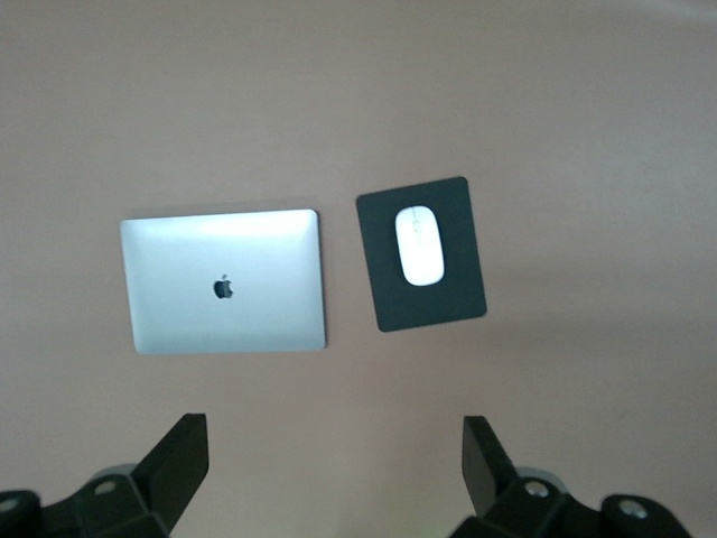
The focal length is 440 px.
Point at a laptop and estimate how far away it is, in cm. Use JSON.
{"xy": [220, 283], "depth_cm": 66.0}
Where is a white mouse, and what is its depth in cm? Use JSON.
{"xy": [417, 226], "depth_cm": 61.3}
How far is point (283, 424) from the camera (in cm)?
68.9
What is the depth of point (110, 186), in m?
0.662
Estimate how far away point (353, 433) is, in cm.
68.2
